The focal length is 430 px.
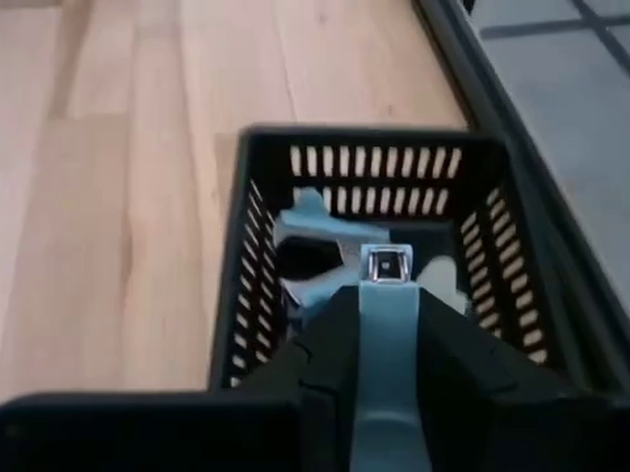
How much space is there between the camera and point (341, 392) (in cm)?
6.5

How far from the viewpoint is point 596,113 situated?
53.51 inches

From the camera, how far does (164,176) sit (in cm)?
23.2

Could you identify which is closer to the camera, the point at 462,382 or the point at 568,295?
the point at 462,382

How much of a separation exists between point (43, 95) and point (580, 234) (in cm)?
30.4

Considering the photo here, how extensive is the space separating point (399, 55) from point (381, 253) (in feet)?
0.722

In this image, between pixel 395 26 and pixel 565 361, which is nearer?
pixel 565 361

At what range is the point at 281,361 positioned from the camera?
6.8cm

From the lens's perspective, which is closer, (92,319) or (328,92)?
(92,319)

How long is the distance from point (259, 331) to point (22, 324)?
11.4 centimetres

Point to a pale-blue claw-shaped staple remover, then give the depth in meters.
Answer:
(381, 333), 0.087 meters

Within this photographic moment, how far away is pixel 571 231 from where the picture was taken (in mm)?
185

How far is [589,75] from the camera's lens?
1.462 metres

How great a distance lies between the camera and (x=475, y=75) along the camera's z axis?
0.821ft

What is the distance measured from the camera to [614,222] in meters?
1.144

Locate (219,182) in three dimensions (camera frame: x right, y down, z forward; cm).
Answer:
(-5.0, -2.8, 22.9)

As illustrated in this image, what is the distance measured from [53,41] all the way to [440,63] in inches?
9.94

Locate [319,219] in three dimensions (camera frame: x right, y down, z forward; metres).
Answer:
(0.002, -0.007, 0.186)
